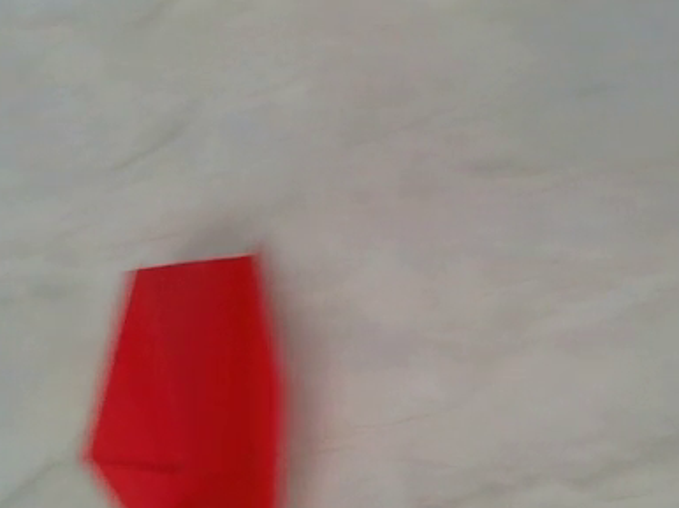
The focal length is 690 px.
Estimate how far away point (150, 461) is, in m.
0.30
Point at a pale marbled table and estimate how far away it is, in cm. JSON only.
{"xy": [628, 257], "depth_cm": 31.5}
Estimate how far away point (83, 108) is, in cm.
38.3
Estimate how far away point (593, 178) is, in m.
0.33
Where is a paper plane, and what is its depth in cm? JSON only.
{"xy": [197, 450], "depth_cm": 29.8}
